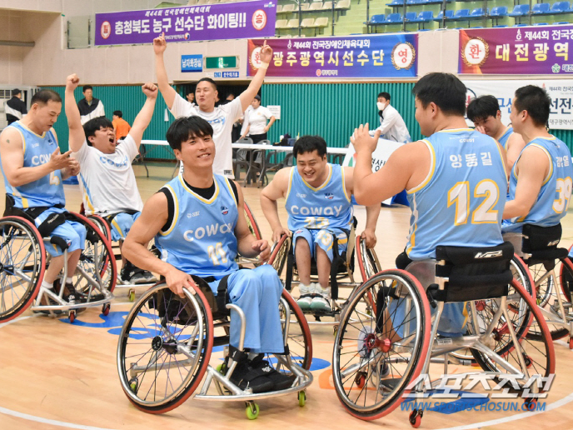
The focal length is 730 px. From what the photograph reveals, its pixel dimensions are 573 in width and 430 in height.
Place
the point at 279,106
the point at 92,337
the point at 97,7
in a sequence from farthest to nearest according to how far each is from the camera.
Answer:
1. the point at 97,7
2. the point at 279,106
3. the point at 92,337

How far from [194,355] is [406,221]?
21.5 ft

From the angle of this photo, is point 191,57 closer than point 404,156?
No

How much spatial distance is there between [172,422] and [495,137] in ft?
8.73

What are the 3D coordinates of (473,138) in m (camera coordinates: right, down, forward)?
(0.76, -0.31, 2.99)

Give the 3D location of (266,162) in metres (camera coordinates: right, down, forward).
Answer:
(-0.37, -0.99, 13.79)

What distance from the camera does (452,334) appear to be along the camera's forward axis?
10.4 ft

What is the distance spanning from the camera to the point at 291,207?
4684 millimetres

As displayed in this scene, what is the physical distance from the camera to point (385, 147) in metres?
10.8

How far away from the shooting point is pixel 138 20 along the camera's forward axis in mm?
16750

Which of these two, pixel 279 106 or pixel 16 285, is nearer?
pixel 16 285

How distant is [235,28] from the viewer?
15.2m

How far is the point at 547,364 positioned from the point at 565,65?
31.4ft

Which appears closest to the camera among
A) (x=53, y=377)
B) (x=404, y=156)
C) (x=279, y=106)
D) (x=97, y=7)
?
(x=404, y=156)

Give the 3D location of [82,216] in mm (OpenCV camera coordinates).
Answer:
(-1324, 8, 4766)

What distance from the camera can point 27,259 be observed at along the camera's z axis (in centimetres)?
466

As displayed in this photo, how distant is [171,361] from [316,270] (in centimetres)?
123

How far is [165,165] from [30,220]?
1300 centimetres

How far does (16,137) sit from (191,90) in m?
13.0

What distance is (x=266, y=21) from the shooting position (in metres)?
14.7

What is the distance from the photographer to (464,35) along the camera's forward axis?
41.3 ft

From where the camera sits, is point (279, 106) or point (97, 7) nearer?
point (279, 106)

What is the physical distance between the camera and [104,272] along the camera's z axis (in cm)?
494
